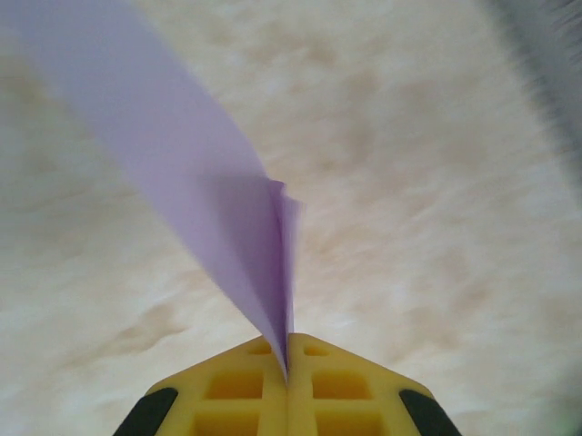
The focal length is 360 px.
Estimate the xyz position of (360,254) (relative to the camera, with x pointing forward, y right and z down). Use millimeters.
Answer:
(344, 72, 32)

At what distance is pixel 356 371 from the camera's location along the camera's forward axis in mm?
71

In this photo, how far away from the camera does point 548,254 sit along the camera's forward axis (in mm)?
449

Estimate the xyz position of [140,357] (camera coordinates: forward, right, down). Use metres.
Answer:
(0.254, -0.103, 0.098)

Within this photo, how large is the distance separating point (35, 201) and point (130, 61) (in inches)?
5.58

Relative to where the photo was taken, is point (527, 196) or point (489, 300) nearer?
point (489, 300)

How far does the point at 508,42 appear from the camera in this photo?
1.769 ft

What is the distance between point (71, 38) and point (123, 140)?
0.097 m

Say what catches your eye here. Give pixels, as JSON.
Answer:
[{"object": "sheet", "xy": [218, 209]}]

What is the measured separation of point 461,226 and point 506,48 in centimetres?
32.3

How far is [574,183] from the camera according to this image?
1.670 ft

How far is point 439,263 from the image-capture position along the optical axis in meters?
0.377

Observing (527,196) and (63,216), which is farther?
(527,196)

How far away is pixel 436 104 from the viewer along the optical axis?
1.441 ft

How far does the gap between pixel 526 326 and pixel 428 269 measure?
14.8cm

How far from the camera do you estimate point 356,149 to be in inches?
14.73

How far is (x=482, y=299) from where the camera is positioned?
38.8 centimetres

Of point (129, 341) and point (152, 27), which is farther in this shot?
point (152, 27)
